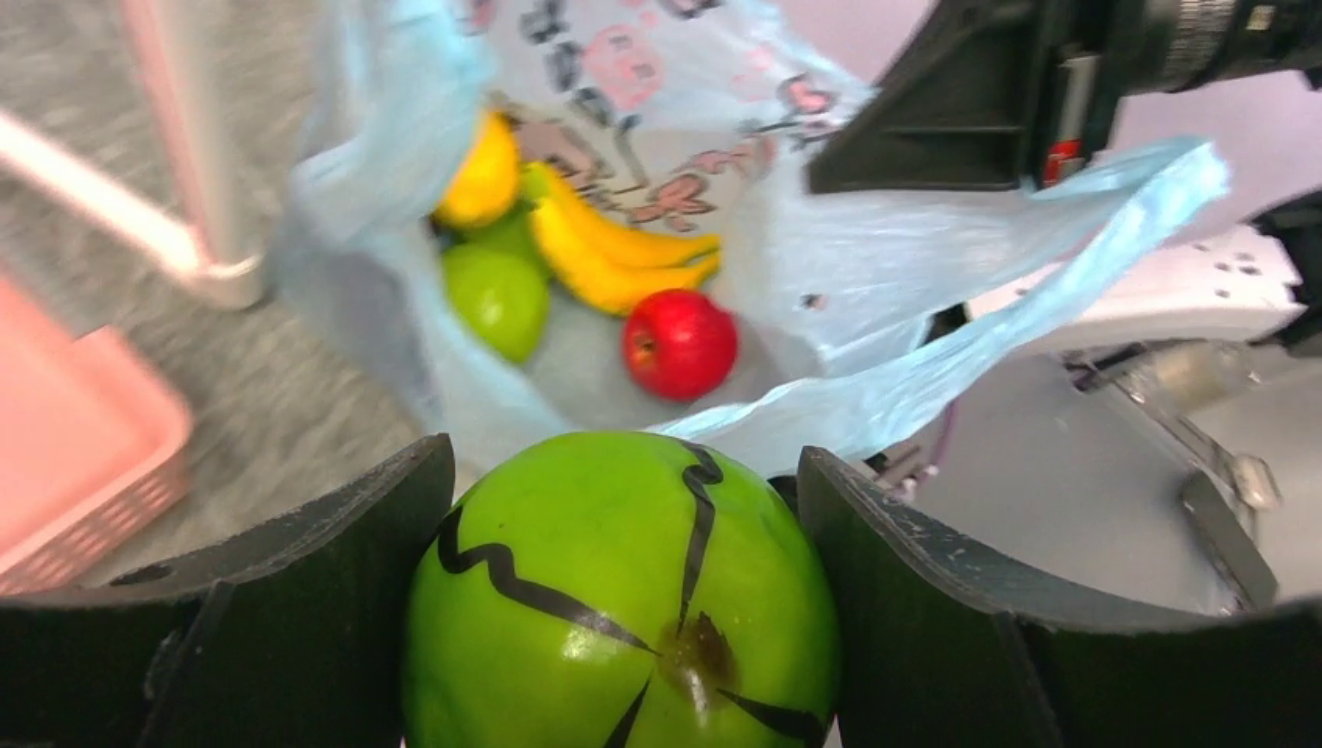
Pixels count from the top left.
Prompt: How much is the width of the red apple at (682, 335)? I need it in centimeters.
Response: 7.8 centimeters

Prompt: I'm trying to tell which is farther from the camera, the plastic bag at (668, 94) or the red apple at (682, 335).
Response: The red apple

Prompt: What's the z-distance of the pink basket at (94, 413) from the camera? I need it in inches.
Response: 13.3 inches

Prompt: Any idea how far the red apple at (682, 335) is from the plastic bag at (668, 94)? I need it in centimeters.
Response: 16.2 centimeters

